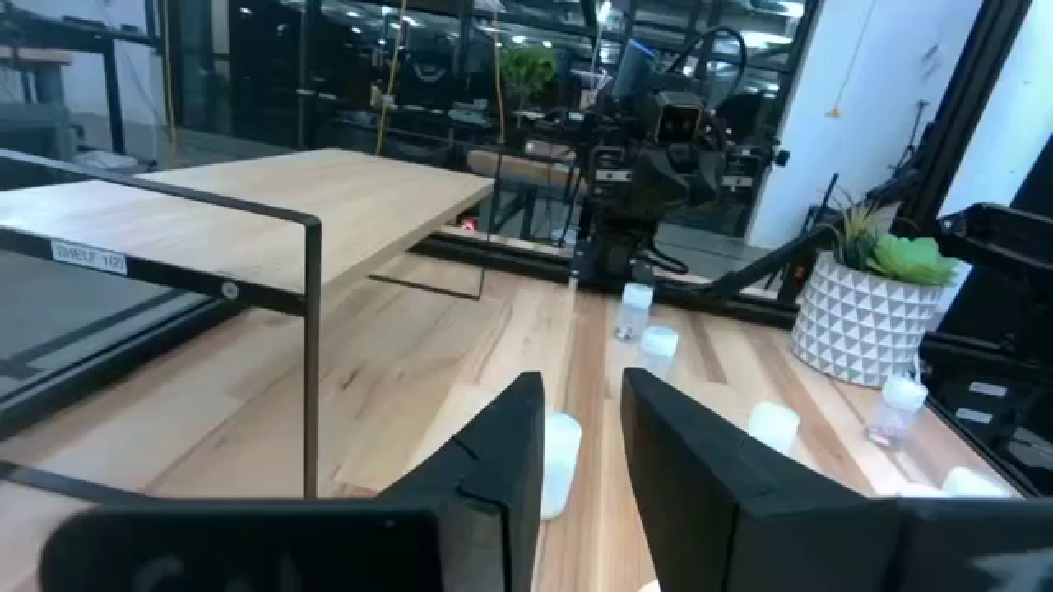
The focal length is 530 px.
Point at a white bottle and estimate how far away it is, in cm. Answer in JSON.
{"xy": [905, 393], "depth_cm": 47.2}
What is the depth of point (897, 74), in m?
3.46
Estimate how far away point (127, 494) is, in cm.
29.5
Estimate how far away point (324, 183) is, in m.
0.44
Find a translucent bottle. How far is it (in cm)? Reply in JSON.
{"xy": [637, 295], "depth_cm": 61.1}
